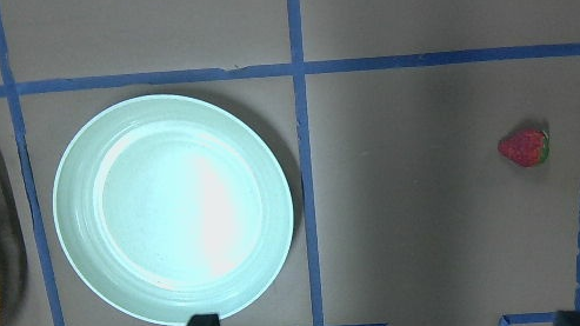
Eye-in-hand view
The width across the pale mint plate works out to 20 centimetres.
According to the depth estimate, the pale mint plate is 47 centimetres from the camera.
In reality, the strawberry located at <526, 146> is 4 centimetres wide.
